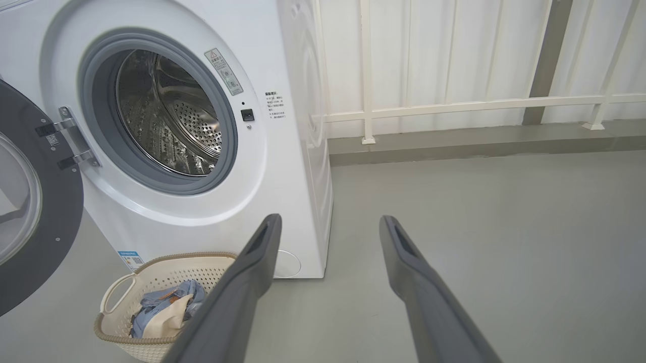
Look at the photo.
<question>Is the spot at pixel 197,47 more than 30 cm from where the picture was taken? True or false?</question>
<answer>True</answer>
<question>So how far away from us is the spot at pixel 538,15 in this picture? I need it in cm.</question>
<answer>Its depth is about 102.5 cm.</answer>
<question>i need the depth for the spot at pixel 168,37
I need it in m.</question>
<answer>Roughly 0.420 m.</answer>
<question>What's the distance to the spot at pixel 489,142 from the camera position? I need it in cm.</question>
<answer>Somewhere near 119.9 cm.</answer>
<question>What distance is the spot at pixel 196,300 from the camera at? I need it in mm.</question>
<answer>Depth: 608 mm.</answer>
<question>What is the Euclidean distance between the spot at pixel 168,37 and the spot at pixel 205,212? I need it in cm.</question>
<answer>That's roughly 37.4 cm.</answer>
